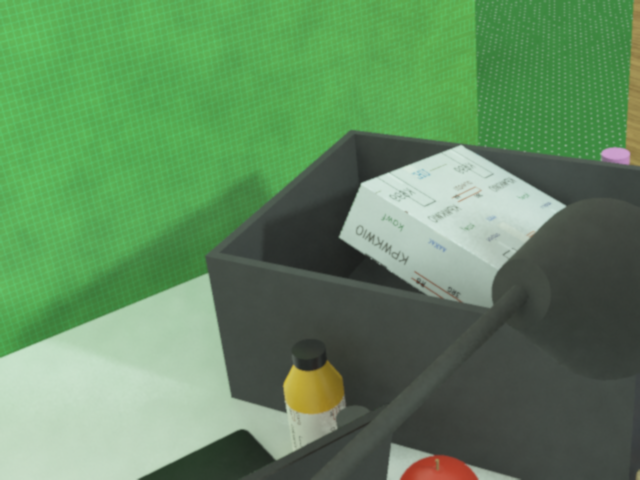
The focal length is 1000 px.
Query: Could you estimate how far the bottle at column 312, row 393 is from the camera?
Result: 863 mm
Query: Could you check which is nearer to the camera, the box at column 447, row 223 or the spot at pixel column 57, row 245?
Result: the box at column 447, row 223
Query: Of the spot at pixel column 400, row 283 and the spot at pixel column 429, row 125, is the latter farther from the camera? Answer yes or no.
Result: yes
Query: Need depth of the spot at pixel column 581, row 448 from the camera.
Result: 829 mm
